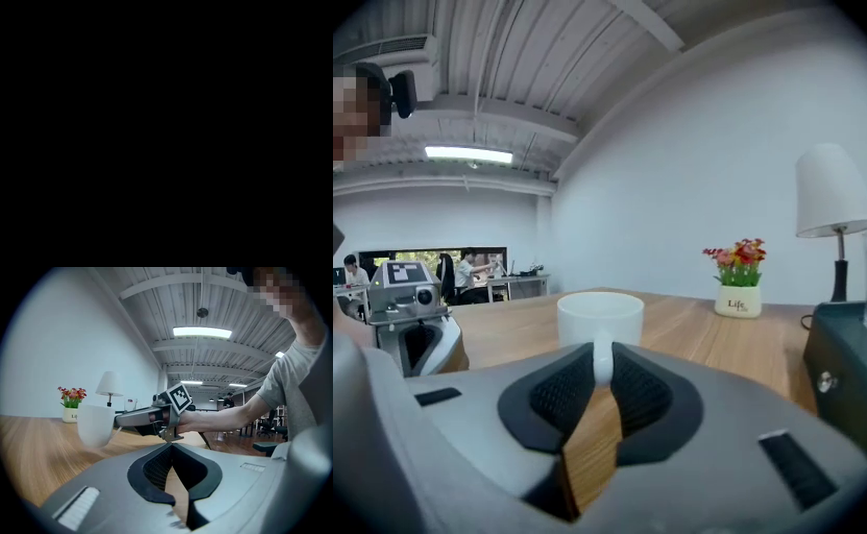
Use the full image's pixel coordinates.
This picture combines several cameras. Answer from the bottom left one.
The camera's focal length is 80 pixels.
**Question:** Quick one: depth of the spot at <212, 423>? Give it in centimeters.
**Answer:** 21.5 cm

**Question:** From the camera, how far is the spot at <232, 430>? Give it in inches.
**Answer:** 8.6 in

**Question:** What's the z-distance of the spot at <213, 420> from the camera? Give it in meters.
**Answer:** 0.218 m

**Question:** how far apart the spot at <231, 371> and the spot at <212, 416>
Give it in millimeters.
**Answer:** 3416 mm

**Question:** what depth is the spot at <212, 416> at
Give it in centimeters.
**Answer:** 22.3 cm

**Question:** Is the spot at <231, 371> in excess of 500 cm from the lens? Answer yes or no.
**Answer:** no

